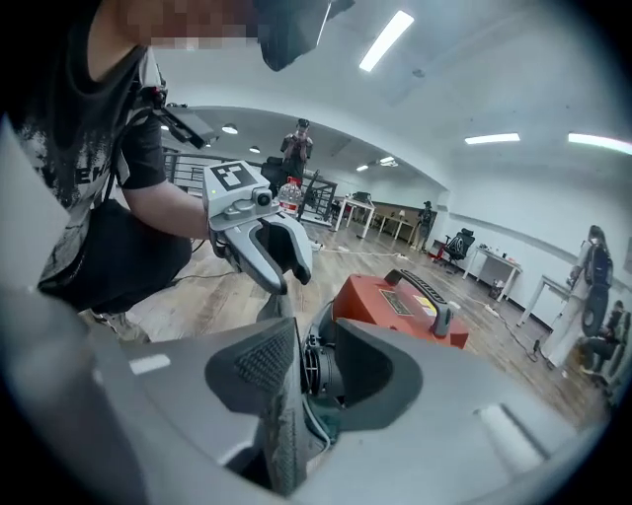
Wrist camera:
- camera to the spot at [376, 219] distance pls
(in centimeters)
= 550.6
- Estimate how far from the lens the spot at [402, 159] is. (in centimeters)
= 320.8
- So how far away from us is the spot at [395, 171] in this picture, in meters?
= 4.900
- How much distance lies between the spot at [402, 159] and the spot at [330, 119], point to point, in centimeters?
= 204.5
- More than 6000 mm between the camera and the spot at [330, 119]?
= Nope.
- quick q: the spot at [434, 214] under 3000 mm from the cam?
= Nope.
